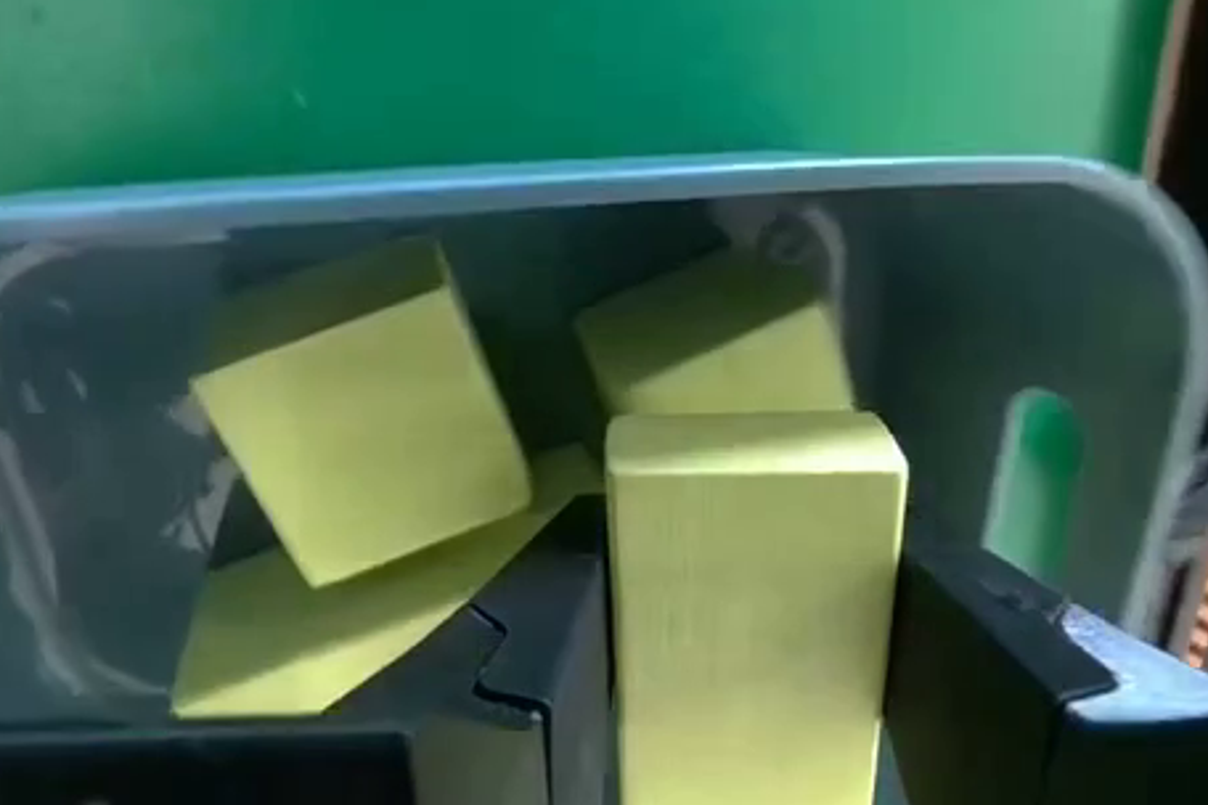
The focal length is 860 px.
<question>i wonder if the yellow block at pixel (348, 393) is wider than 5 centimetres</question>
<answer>no</answer>
